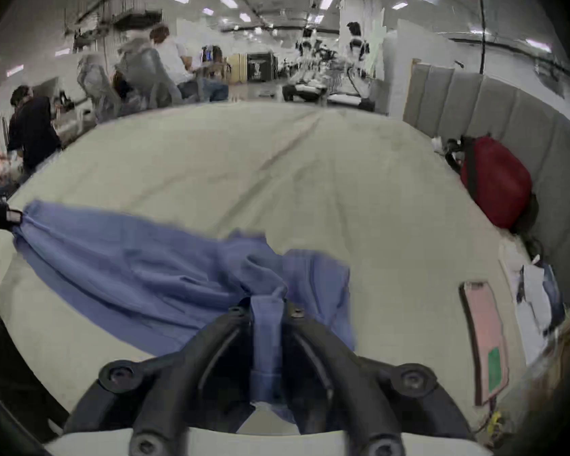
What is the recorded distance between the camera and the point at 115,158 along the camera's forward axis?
36.6 cm

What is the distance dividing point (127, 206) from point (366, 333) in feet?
1.17

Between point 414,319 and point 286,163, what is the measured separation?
1.015 feet

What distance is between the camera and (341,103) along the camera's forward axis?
226.6 cm

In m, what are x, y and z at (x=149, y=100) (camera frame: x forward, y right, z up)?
(0.935, -0.961, 0.907)

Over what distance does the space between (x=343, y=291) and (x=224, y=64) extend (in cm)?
228.4

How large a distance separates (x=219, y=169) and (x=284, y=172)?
0.382 ft

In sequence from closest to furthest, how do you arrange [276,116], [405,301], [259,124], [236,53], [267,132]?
[405,301], [267,132], [259,124], [276,116], [236,53]

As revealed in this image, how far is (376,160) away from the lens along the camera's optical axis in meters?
0.39

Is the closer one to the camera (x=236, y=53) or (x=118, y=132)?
(x=118, y=132)

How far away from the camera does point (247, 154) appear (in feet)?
1.19

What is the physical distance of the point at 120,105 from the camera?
3.217ft

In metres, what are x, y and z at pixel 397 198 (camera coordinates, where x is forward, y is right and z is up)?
(0.292, 0.194, 0.048)

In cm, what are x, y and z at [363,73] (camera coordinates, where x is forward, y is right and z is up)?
(204.0, 118.3, 219.4)

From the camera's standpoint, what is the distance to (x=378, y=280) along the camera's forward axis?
0.607 feet

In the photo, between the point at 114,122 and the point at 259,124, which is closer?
the point at 259,124

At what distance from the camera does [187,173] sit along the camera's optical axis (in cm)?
30.4

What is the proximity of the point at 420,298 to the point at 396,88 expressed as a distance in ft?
10.28

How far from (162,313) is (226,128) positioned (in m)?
0.51

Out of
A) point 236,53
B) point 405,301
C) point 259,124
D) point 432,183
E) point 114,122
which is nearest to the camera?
point 405,301

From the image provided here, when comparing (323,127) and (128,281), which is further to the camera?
(323,127)

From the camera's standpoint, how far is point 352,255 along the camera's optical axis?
206 mm

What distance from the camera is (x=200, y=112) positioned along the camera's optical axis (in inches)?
25.94
